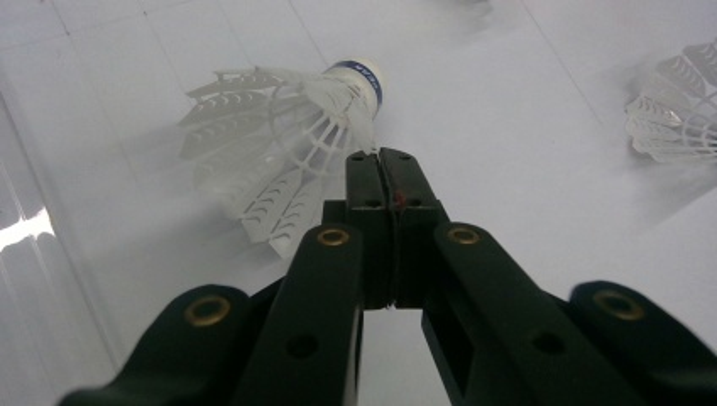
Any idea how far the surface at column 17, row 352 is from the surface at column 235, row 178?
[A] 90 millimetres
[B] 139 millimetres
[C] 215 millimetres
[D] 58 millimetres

[A]

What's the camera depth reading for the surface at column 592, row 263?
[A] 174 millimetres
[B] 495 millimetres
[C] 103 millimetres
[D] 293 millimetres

[A]

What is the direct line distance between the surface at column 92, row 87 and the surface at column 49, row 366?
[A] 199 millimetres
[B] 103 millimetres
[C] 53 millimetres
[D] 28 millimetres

[B]

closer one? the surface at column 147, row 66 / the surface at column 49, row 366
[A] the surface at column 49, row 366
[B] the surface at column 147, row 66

[A]

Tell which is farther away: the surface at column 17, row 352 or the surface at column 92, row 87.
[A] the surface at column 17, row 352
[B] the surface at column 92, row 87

[B]

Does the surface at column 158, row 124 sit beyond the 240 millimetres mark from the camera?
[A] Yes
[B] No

[B]

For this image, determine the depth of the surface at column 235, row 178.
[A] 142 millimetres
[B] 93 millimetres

[A]

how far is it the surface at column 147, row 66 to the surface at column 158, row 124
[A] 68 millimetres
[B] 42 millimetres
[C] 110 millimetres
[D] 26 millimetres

[D]

